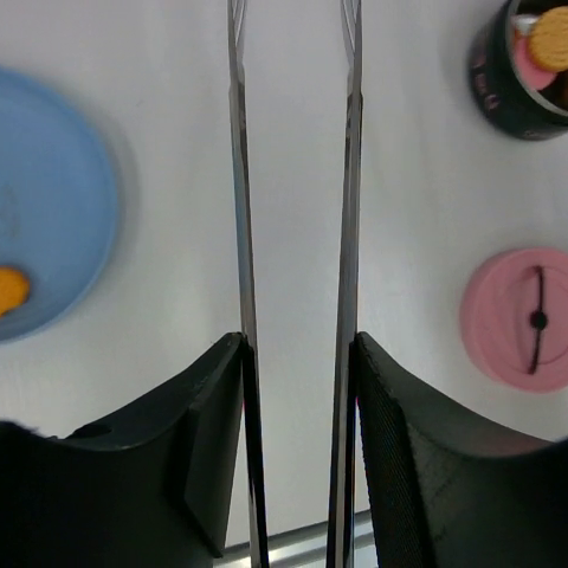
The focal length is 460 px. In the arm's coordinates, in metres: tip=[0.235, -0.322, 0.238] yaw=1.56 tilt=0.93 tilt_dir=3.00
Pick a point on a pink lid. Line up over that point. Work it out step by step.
Pink lid: at (502, 330)
Where the gripper would land: (251, 321)
Error right in the picture ≈ 0.205 m
Error up in the picture ≈ -0.009 m
Picture right, in the arm's axes = (cos(yaw), sin(yaw)) = (cos(1.56), sin(1.56)) = (0.011, 1.000)
Picture up, in the arm's axes = (-sin(yaw), cos(yaw)) = (-1.000, 0.011)
Move = error right × picture right + error up × picture up = 0.205 × (0.011, 1.000) + (-0.009) × (-1.000, 0.011) = (0.011, 0.205) m
New position = tip + move = (0.235, -0.322) + (0.011, 0.205) = (0.246, -0.117) m
Length of the move = √(0.011² + 0.205²) = 0.205 m
Lined up before the move (within 0.02 m)? 0.205 ≥ 0.02, so no
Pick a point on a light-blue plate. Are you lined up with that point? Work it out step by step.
Light-blue plate: at (12, 188)
Where the gripper would land: (251, 321)
Error right in the picture ≈ -0.179 m
Error up in the picture ≈ 0.098 m
Picture right, in the arm's axes = (cos(yaw), sin(yaw)) = (cos(1.56), sin(1.56)) = (0.011, 1.000)
Picture up, in the arm's axes = (-sin(yaw), cos(yaw)) = (-1.000, 0.011)
Move = error right × picture right + error up × picture up = -0.179 × (0.011, 1.000) + 0.098 × (-1.000, 0.011) = (-0.100, -0.178) m
New position = tip + move = (0.235, -0.322) + (-0.100, -0.178) = (0.135, -0.500) m
Length of the move = √((-0.100)² + (-0.178)²) = 0.204 m
Lined up (within 0.02 m)? 0.204 ≥ 0.02, so no
